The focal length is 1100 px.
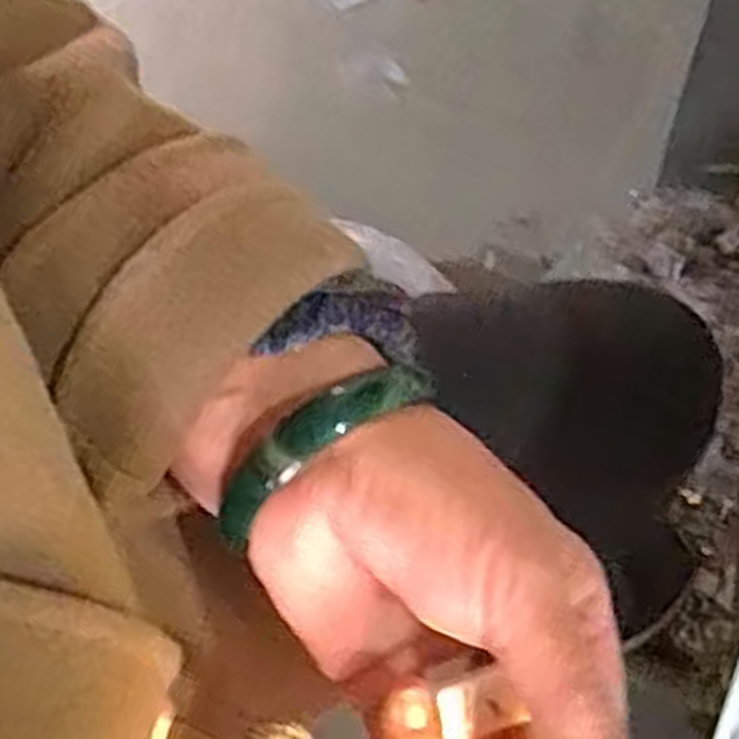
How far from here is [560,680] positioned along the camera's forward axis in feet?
0.814

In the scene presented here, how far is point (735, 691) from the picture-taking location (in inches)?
12.62

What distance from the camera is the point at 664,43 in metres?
1.305

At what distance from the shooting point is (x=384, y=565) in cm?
26.8

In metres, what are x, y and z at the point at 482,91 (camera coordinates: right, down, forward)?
(0.143, -0.347, 1.369)

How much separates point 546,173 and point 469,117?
13.8 centimetres

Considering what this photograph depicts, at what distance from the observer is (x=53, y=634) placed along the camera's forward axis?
0.750 ft

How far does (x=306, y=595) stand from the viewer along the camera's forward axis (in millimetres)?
286

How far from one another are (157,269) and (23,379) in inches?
1.95

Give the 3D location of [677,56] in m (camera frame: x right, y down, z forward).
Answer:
(0.371, -0.375, 1.294)

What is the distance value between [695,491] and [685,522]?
3.4 centimetres

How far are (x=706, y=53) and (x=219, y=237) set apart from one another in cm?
61.3

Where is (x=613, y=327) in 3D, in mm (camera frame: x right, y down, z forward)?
(113, -20, 501)

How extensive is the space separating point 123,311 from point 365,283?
0.207 ft

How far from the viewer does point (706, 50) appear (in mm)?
787

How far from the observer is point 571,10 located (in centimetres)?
134.3

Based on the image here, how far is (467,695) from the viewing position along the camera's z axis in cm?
28.4

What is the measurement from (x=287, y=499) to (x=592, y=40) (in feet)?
3.869
